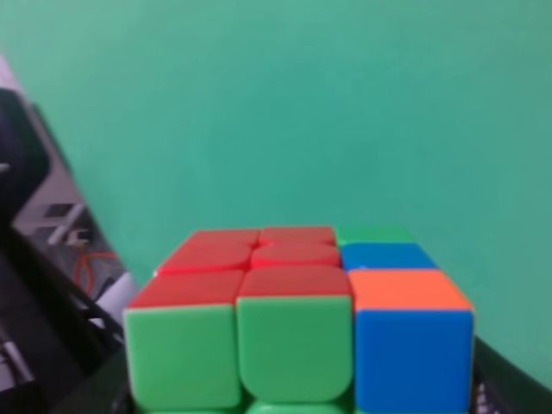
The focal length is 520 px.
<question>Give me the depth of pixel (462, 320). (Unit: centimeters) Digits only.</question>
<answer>7.9</answer>
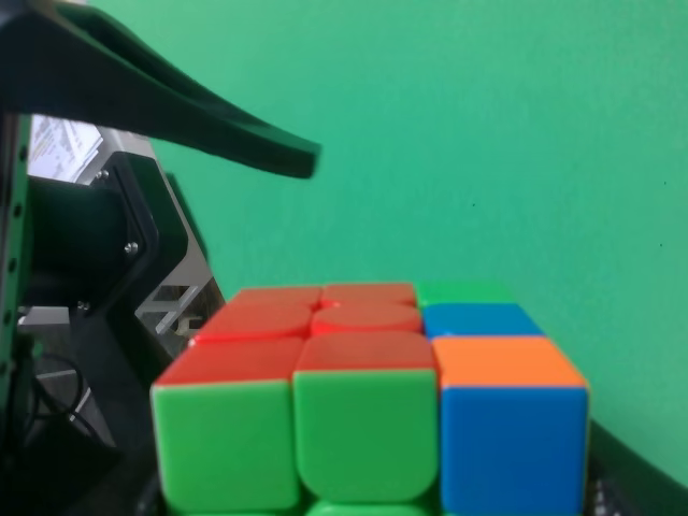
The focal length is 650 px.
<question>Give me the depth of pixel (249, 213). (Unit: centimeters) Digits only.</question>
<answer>44.2</answer>
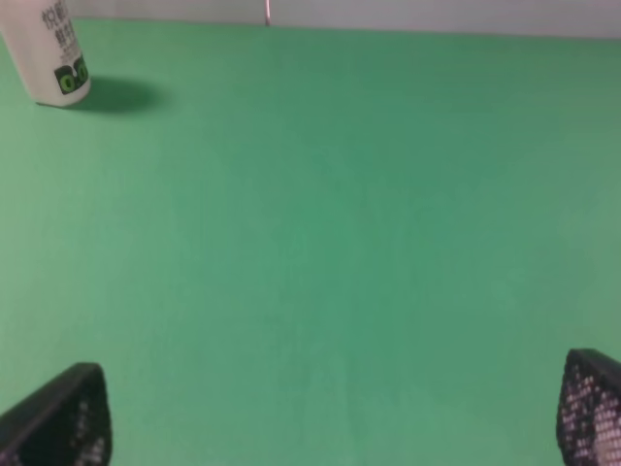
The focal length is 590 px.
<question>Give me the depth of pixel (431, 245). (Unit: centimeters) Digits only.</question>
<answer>45.7</answer>
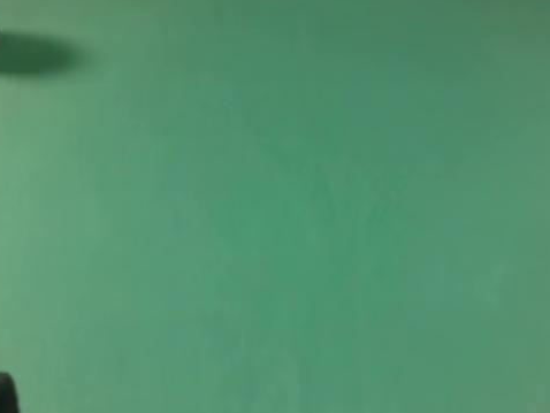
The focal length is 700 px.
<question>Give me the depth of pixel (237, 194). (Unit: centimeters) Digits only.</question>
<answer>47.4</answer>
